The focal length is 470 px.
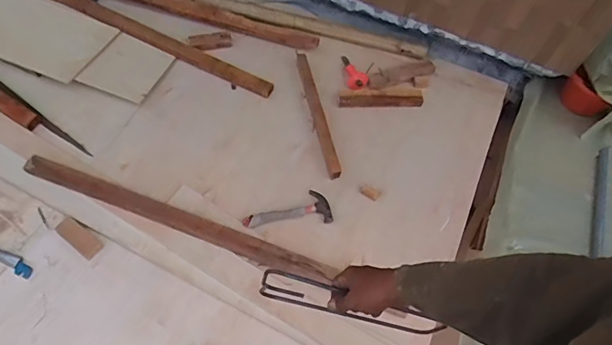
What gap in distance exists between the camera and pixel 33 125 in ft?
5.485

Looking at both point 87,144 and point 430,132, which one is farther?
point 430,132

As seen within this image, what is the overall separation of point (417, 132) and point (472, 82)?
0.366 metres

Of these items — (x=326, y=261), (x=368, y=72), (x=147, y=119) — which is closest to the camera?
(x=326, y=261)

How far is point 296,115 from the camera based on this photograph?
178.6cm

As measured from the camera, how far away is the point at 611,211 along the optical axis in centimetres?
176.3

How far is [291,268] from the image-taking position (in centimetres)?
144.4

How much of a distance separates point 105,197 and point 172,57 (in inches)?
25.23

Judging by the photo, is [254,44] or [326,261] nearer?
[326,261]

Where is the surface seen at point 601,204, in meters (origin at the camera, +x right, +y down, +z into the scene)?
(1.117, 0.121, 1.776)

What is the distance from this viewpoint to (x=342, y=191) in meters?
1.654

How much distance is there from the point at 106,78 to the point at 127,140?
0.354 m

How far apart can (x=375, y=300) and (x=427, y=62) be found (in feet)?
5.075

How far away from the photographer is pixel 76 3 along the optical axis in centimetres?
190.2

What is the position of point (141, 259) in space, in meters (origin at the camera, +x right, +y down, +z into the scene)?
(-0.515, 0.273, 1.471)

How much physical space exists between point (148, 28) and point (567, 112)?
1.700m

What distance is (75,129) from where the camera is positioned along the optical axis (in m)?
1.676

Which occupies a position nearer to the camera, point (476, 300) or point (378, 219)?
point (476, 300)

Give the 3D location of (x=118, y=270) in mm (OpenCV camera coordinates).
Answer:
(-578, 301, 1445)

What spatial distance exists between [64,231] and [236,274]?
0.574 m

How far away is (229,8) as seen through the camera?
6.395 feet

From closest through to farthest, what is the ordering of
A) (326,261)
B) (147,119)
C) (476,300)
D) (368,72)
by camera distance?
1. (476,300)
2. (326,261)
3. (147,119)
4. (368,72)

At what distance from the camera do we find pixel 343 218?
5.314 ft
